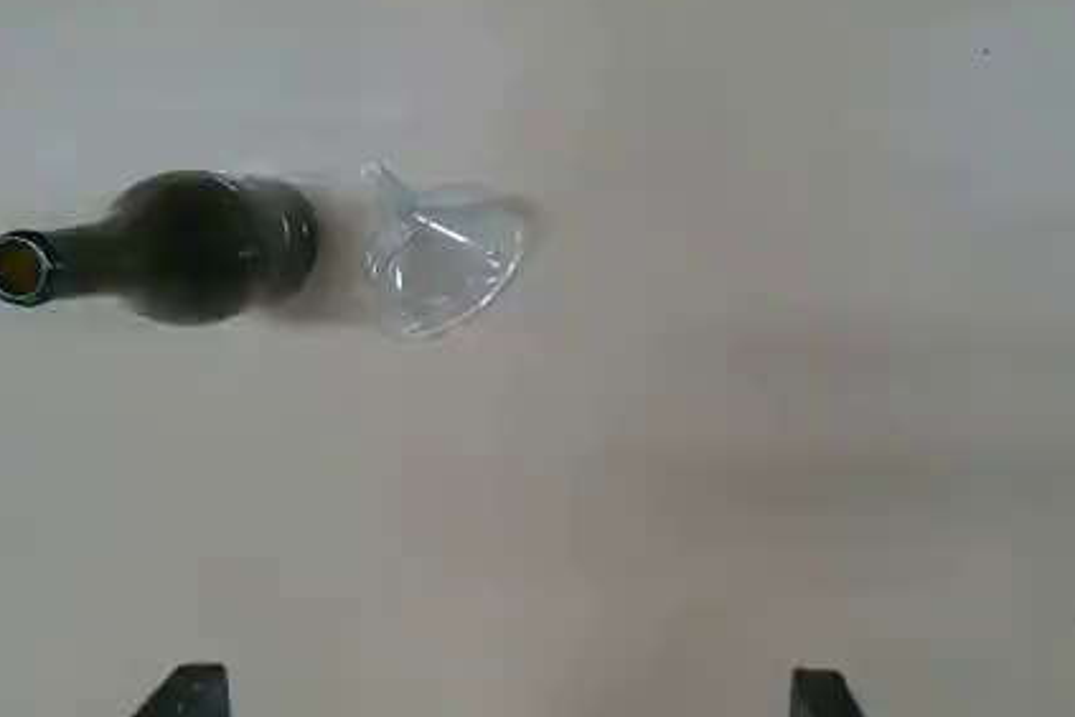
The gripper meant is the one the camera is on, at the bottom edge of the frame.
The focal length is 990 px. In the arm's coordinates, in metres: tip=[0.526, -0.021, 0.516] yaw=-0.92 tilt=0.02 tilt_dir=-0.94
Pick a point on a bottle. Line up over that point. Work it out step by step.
Bottle: at (156, 250)
Where the gripper would land: (555, 344)
Offset right in the image ~ -0.189 m
Offset up in the image ~ 0.067 m
Image right, in the arm's axes = (cos(yaw), sin(yaw)) = (cos(-0.92), sin(-0.92)) = (0.606, -0.796)
Image up, in the arm's axes = (-sin(yaw), cos(yaw)) = (0.796, 0.606)
Move = offset right * image right + offset up * image up = -0.189 * (0.606, -0.796) + 0.067 * (0.796, 0.606) = (-0.061, 0.191) m
Target = tip + move = (0.526, -0.021) + (-0.061, 0.191) = (0.465, 0.170) m
Distance to move = sqrt((-0.061)**2 + 0.191**2) = 0.201 m
Lined up already (within 0.02 m)? 0.201 >= 0.02, so no
